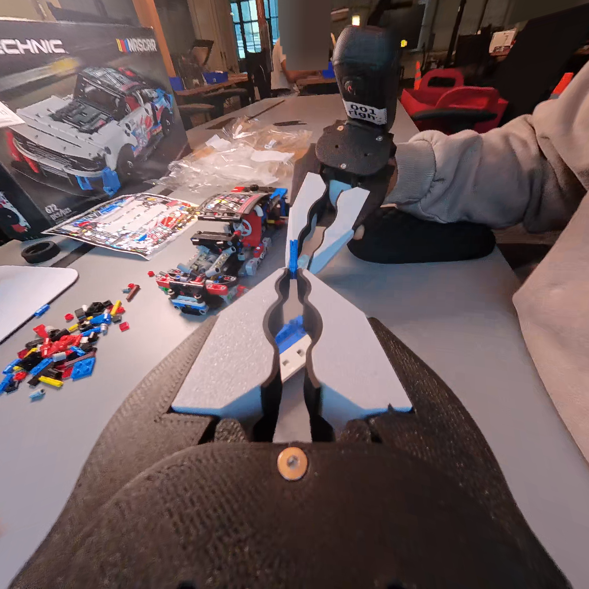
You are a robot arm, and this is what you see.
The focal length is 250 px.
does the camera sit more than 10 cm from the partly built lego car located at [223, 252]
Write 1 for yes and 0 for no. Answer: 1
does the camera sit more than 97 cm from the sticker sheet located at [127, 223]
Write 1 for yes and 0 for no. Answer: 0
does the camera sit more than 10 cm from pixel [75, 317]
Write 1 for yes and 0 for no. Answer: 1
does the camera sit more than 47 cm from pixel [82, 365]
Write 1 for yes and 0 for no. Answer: 0
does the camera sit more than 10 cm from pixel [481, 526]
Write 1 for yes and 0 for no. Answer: 0
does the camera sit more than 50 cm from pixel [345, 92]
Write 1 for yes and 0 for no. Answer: 0
